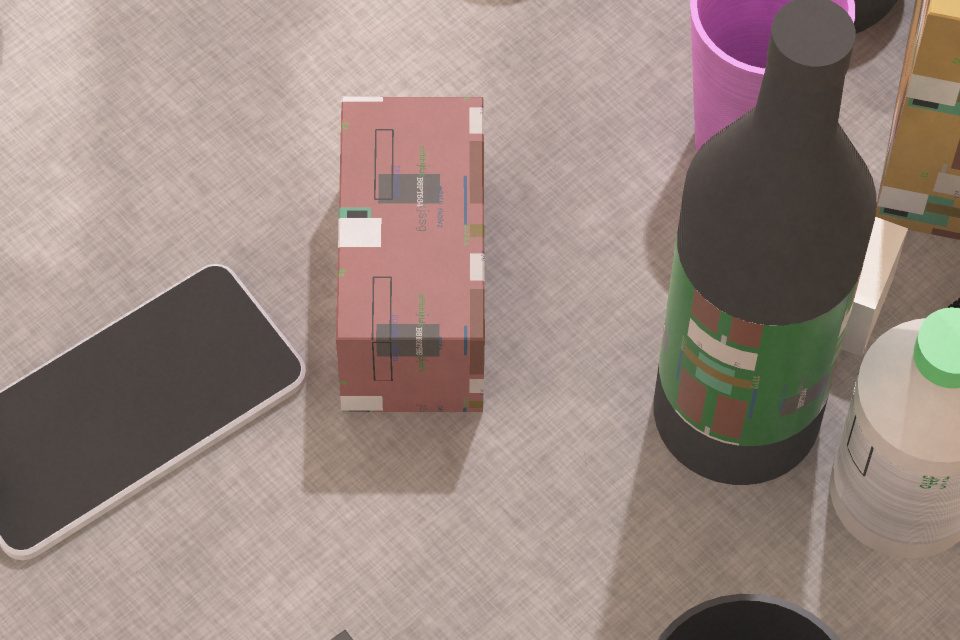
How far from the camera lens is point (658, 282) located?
129.9 cm

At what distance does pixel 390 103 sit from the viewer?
126.1 cm

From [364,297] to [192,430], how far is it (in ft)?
0.344

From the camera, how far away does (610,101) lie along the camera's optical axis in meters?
1.346

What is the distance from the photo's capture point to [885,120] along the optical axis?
1.342 meters

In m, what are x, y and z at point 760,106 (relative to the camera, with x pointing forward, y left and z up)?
(1.041, -0.104, 0.079)

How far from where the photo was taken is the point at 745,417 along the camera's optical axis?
1.191 meters

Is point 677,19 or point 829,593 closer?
point 829,593

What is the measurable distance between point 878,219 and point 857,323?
4.8cm

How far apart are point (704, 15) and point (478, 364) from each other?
19.1cm

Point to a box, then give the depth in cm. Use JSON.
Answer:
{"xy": [411, 255], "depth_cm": 122.3}

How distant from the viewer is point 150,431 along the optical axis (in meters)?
1.251

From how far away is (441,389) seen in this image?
4.088ft

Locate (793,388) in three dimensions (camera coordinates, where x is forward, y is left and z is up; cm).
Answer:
(117.3, -13.1, -2.9)

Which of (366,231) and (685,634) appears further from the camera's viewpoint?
(366,231)

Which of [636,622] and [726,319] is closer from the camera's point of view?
[726,319]

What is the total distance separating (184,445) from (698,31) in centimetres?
29.1

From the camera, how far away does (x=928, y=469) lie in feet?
3.791
